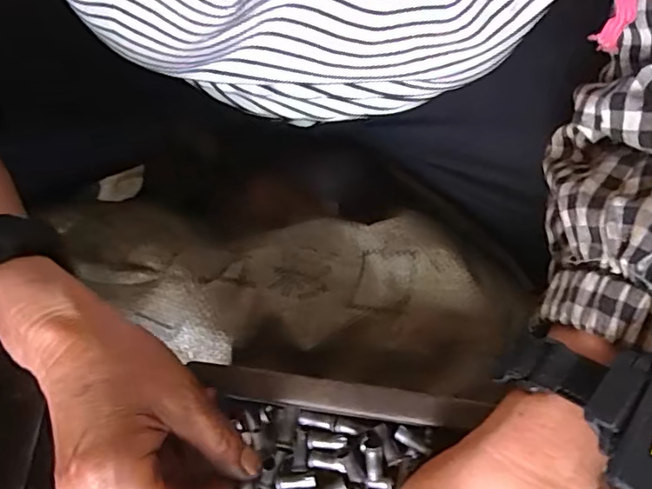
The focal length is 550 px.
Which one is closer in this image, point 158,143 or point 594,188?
point 594,188

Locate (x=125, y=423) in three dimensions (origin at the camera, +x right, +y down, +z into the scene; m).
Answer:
(-0.086, 0.079, 0.242)

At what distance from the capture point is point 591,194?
246 millimetres

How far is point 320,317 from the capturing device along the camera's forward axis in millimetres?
377

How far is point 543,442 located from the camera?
0.216 meters

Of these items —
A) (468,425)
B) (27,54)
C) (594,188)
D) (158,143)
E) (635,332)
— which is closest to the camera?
(635,332)

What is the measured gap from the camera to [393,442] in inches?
12.44

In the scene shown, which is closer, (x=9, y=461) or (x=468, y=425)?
(x=468, y=425)

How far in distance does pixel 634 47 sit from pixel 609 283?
0.116 metres

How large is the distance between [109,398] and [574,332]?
20.7 centimetres

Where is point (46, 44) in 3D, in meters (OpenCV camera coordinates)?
(-0.253, -0.179, 0.568)

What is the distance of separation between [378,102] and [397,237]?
8.8 cm

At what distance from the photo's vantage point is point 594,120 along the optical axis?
10.16 inches

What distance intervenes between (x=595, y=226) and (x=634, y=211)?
0.017 m

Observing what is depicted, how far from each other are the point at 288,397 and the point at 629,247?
0.189 metres

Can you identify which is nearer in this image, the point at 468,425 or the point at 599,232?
the point at 599,232

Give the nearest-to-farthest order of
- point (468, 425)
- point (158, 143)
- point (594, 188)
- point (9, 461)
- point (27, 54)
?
point (594, 188) < point (468, 425) < point (9, 461) < point (27, 54) < point (158, 143)

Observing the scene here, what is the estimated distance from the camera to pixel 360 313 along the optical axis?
36.7 cm

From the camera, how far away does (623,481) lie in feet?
0.601

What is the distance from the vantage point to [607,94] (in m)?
0.251

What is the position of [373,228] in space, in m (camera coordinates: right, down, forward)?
(0.034, -0.009, 0.385)

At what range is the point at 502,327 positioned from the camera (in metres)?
0.347

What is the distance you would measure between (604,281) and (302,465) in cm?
21.1
